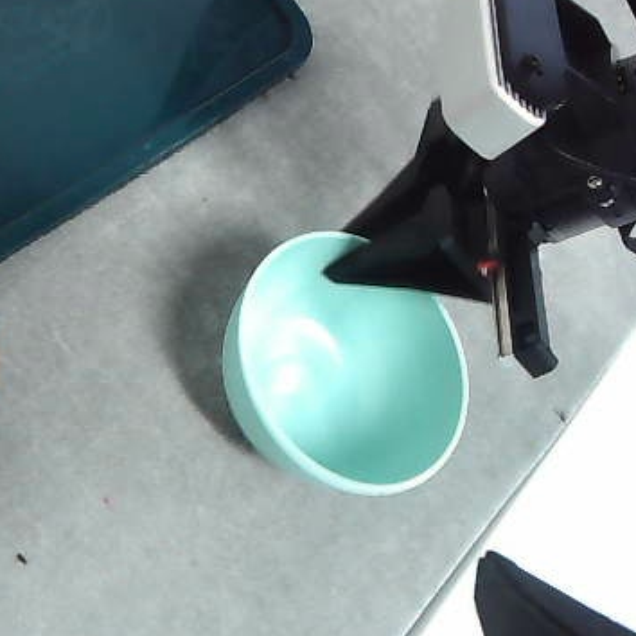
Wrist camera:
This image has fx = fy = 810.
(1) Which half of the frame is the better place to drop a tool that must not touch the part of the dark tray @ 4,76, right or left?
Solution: Right.
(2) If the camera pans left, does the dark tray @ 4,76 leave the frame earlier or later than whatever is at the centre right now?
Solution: Later.
